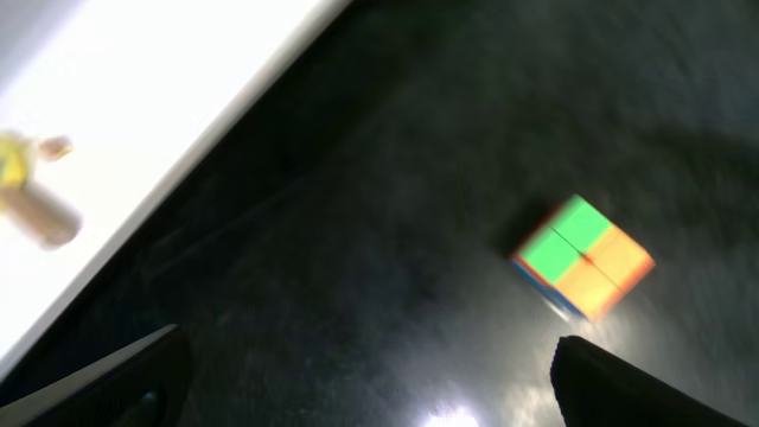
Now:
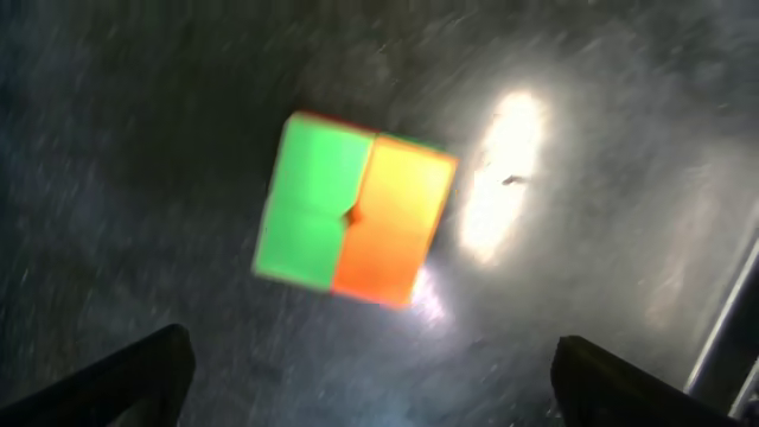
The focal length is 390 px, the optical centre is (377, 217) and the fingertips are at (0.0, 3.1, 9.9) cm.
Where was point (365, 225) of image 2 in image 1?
[591, 266]
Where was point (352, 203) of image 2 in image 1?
[588, 249]
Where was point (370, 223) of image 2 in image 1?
[594, 267]
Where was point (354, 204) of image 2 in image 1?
[589, 251]
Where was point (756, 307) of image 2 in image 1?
out of view
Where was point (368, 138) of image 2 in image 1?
[609, 222]
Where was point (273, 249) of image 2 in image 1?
[533, 248]
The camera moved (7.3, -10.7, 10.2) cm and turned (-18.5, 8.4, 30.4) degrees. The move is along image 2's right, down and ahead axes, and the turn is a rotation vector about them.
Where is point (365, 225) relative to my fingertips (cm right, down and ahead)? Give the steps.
Same point in image 1: (591, 266)
Lens distortion: small
Without the rotation = (591, 266) rotated by (18.5, -8.4, -30.4) degrees = (496, 45)
Parallax in y = 45 - 225 = -180 px
Pixels from centre = 45 - 217 = -172 px
Depth = (focal length * move down - pixels from centre * move ahead) / parallax = (390 * (-10.7) - (-172) * 10.2) / (-180) = (-4173 - (-1754.4)) / (-180) = -2418.6 / (-180) = 13.4 cm
Right of the camera = (x - centre x) * depth / focal length = (365 - 377) * 13.4 / 390 = -0.4 cm
Down from the camera = (y - centre y) * depth / focal length = (225 - 217) * 13.4 / 390 = 0.3 cm
From the fingertips = (right, down, depth) - fingertips = (-0.4, 0.3, 13.4) - (0.0, 3.1, 9.9) = (-0.4, -2.8, 3.5) cm
If I closed now, would that point be between the fingertips? no
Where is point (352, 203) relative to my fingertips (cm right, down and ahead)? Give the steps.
Same point in image 1: (588, 249)
Lens distortion: small
Without the rotation = (588, 249) rotated by (18.5, -8.4, -30.4) degrees = (487, 30)
Parallax in y = 30 - 203 = -173 px
Pixels from centre = 30 - 217 = -187 px
Depth = (focal length * move down - pixels from centre * move ahead) / parallax = (390 * (-10.7) - (-187) * 10.2) / (-173) = (-4173 - (-1907.4)) / (-173) = -2265.6 / (-173) = 13.1 cm
Right of the camera = (x - centre x) * depth / focal length = (352 - 377) * 13.1 / 390 = -0.8 cm
Down from the camera = (y - centre y) * depth / focal length = (203 - 217) * 13.1 / 390 = -0.5 cm
From the fingertips = (right, down, depth) - fingertips = (-0.8, -0.5, 13.1) - (0.0, 3.1, 9.9) = (-0.8, -3.6, 3.2) cm
If I closed now, would that point be between the fingertips? no
